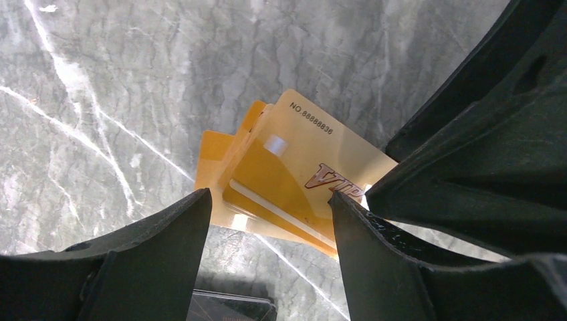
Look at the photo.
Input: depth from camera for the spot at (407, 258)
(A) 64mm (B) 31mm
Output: (A)
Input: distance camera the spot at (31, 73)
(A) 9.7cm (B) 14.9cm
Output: (B)
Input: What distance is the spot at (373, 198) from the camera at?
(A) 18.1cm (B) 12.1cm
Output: (B)
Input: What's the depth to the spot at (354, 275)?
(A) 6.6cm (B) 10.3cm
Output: (B)
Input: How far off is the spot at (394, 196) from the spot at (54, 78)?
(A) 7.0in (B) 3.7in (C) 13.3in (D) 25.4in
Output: (A)
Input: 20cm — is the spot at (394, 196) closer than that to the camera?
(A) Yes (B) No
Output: (A)
